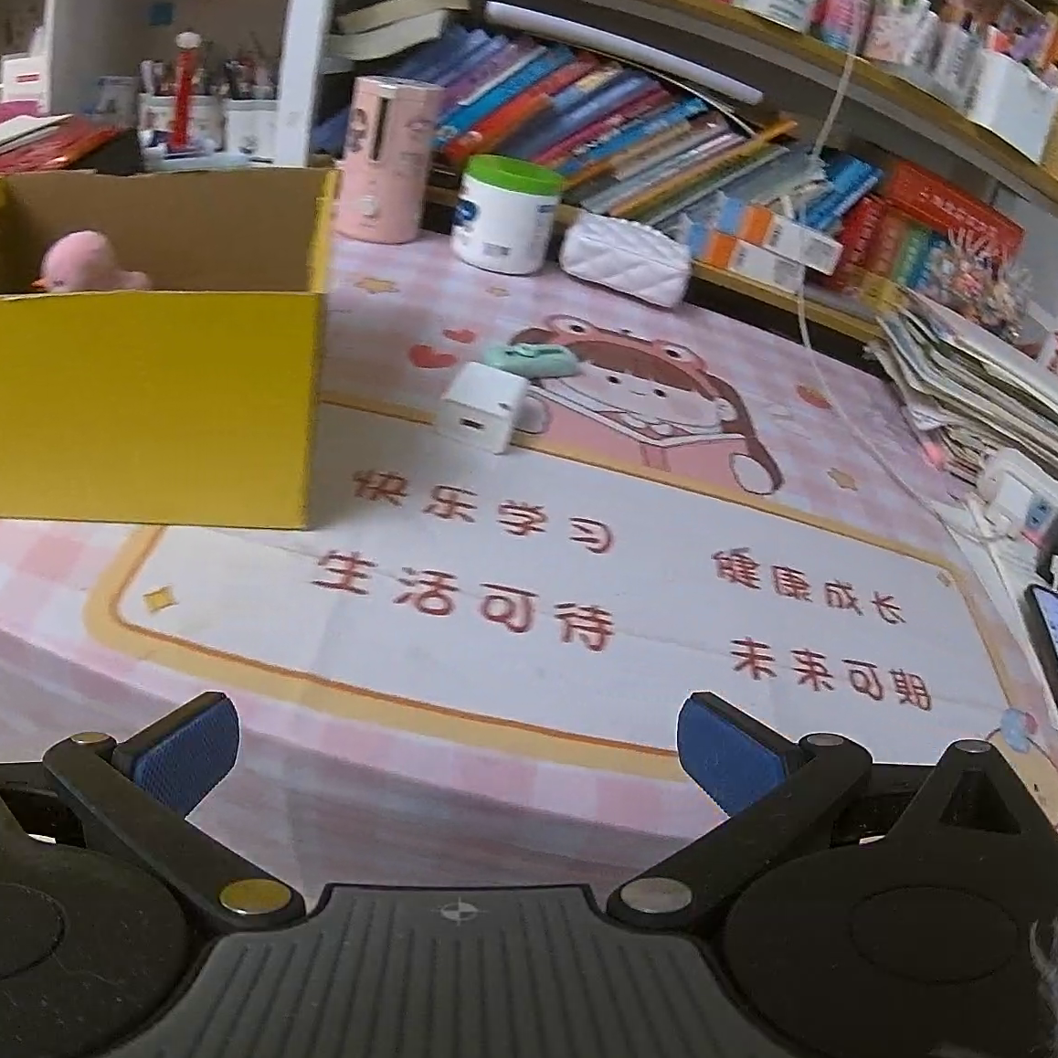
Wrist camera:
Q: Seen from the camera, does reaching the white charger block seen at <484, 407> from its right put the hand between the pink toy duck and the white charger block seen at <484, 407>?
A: no
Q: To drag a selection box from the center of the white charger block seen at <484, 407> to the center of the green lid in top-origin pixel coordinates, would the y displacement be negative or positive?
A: negative
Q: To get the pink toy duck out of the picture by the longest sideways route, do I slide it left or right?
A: right
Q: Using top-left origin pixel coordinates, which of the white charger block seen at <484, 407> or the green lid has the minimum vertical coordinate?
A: the green lid
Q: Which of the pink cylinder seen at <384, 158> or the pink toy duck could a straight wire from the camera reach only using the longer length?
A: the pink cylinder
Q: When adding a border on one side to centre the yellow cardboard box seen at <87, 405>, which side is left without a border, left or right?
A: right
